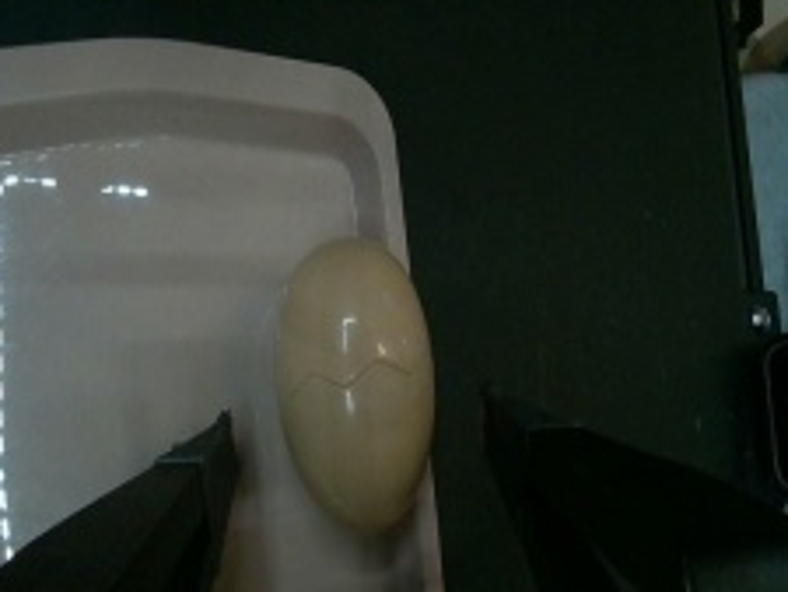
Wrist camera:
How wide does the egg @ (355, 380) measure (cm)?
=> ~4.3 cm.
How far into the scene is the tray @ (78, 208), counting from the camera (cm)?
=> ~16.8 cm.
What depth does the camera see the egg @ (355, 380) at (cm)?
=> ~14.7 cm.
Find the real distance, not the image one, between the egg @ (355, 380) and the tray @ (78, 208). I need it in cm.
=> ~9.6 cm.
